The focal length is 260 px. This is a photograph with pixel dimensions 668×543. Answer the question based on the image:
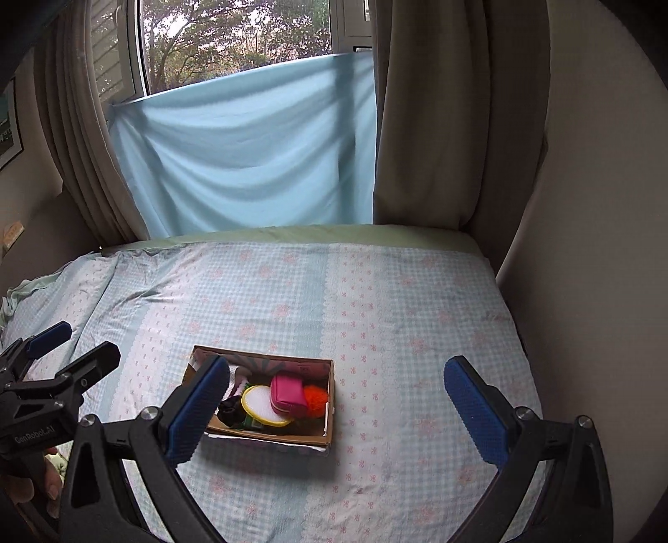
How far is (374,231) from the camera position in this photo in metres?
0.887

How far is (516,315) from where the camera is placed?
31.07 inches

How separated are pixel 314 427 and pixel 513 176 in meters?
0.940

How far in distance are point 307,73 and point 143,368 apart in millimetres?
1111

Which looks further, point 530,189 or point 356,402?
point 530,189

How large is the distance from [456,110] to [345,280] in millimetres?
613

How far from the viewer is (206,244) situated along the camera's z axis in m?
0.892

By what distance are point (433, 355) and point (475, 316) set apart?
0.583ft

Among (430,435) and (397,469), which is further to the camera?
(430,435)

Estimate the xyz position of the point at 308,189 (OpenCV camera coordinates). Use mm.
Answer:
(-111, -422, 1054)

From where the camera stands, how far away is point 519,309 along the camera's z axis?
77.3cm

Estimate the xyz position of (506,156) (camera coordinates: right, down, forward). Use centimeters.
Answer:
(56.3, -42.5, 61.6)

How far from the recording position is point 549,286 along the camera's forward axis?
1.960ft

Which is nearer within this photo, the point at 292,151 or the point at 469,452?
the point at 469,452

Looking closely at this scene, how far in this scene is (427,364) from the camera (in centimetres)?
55.2

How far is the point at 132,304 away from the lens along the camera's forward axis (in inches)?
28.62

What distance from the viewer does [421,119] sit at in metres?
0.612

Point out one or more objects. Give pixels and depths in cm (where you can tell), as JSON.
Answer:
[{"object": "bed sheet", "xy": [397, 313], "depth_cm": 65.4}, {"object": "cardboard box", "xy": [329, 422], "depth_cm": 40.8}, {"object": "wall", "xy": [593, 209]}, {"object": "orange pom-pom", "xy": [316, 397], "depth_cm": 47.0}, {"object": "pink pouch", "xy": [288, 395], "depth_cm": 45.3}]
